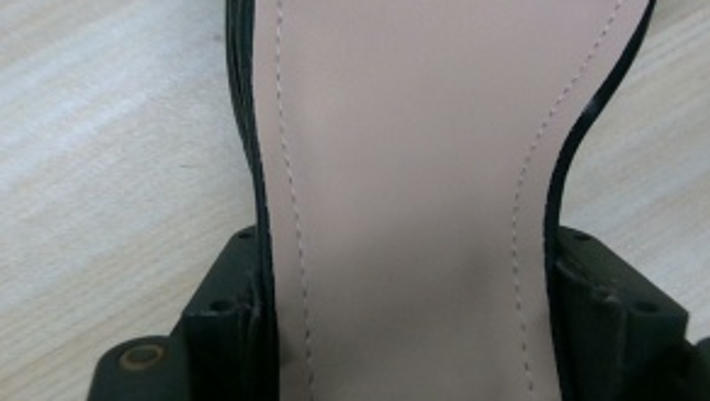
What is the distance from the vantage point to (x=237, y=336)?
0.232 ft

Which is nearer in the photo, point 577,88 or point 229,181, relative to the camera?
point 577,88

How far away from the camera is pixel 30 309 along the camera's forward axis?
0.124 metres

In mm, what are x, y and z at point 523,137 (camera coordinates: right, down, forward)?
(27, -10, 84)

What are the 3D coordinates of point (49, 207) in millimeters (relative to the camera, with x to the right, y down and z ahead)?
(-71, 2, 124)

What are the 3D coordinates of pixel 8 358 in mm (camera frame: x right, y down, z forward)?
(-82, 37, 124)

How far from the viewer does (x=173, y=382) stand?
0.205ft

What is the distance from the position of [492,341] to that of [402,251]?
0.064 ft

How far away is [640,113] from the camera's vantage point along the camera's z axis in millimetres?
133

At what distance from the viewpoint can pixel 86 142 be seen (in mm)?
124

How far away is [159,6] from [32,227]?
59 mm

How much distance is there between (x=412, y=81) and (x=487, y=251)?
0.095 feet

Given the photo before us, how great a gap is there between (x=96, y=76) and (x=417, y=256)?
0.294 feet

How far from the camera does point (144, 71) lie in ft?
0.408

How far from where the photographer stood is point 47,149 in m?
0.123

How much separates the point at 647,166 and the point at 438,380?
0.302ft

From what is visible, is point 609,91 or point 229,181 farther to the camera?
point 229,181

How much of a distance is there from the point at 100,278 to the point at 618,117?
133 mm

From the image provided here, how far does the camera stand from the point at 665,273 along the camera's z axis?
136 mm

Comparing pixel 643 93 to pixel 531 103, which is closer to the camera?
pixel 531 103

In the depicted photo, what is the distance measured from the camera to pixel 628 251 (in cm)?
13.4
